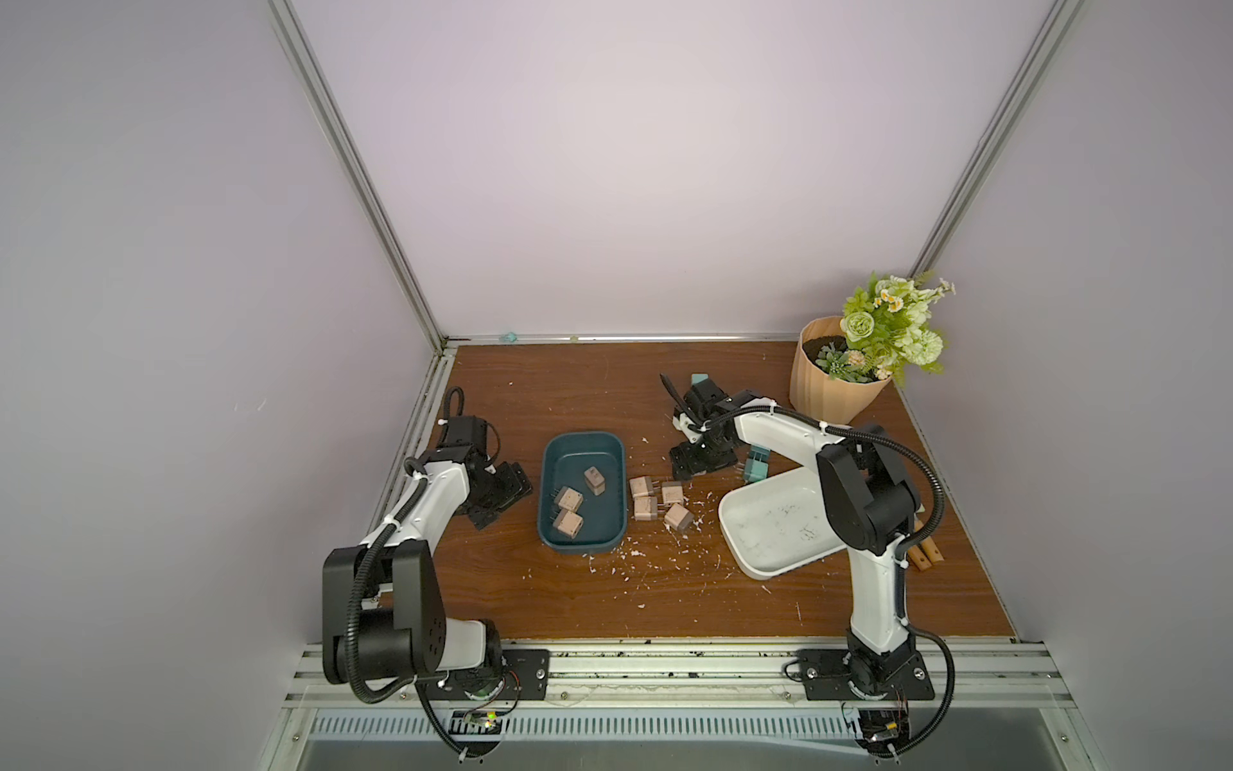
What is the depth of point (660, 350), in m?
1.23
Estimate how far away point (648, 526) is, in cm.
90.6
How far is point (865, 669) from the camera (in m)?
0.65
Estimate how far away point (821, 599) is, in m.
0.82
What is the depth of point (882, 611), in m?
0.60
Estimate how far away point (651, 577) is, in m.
0.85
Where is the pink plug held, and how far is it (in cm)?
(568, 497), 91.6 cm
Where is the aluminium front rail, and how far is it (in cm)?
(993, 676), 75.7 cm
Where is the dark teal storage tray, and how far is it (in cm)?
(567, 457), 99.5 cm
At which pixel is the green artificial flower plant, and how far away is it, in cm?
(884, 326), 87.1 cm
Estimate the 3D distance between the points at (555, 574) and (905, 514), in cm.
59.0
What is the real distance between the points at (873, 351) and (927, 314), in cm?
11.8
